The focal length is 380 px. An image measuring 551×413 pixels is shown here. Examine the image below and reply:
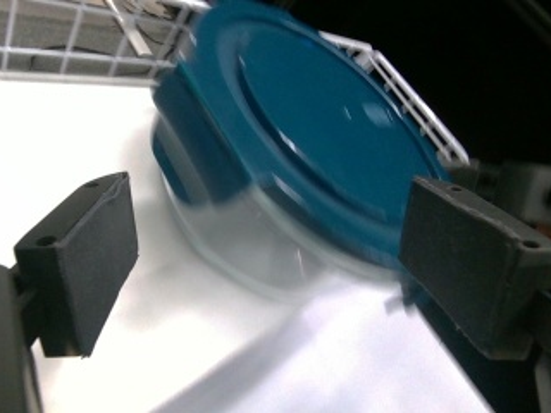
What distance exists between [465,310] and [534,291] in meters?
0.015

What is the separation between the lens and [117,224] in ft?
0.309

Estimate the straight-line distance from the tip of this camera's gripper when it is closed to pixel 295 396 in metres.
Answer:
0.350

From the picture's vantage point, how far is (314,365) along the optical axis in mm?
430

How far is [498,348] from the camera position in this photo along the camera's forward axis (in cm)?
8.4

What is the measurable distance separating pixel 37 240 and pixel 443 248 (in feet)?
0.301

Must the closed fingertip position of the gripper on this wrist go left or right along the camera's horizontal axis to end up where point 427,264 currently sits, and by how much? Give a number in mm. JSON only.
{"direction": "right", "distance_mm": 45}

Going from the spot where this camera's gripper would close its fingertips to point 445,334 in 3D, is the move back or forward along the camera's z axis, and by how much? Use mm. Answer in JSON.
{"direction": "forward", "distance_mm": 525}

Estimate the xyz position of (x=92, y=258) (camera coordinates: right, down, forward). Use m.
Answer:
(-0.041, 0.012, 0.079)

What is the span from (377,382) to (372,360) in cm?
2.7

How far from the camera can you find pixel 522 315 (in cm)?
8.1

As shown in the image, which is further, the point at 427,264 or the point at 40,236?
the point at 427,264

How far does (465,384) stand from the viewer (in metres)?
0.592

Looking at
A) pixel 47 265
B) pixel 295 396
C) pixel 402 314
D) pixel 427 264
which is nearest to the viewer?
pixel 47 265

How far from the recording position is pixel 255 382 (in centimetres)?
37.2

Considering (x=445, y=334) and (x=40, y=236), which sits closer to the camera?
(x=40, y=236)

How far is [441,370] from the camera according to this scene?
57.4cm

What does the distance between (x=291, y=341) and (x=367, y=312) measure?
16.0 centimetres

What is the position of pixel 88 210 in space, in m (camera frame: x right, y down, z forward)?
(-0.041, 0.001, 0.079)

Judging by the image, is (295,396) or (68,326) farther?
(295,396)

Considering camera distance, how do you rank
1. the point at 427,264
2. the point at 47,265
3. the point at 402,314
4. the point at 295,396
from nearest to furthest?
the point at 47,265 < the point at 427,264 < the point at 295,396 < the point at 402,314

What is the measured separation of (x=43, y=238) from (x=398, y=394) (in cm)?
52.2

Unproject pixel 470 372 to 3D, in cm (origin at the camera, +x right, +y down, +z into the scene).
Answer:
(31.1, 26.6, 62.1)

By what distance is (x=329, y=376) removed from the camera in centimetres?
43.6

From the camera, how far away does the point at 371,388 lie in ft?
1.525

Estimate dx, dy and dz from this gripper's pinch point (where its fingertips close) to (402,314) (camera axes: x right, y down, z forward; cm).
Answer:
(19.7, 17.0, 48.3)

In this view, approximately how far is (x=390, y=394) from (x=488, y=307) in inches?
18.19
